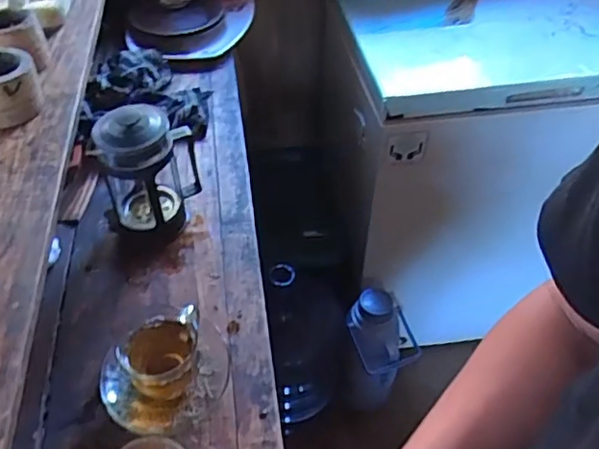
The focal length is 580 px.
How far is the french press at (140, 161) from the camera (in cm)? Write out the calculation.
Edge pixels: (145, 103), (145, 238)
Actual size ~ 16.7 cm
Size in the image = 238 - 103 = 135 px
Depth = focal length * actual size / size in the image = 580 * 16.7 / 135 = 71.7 cm
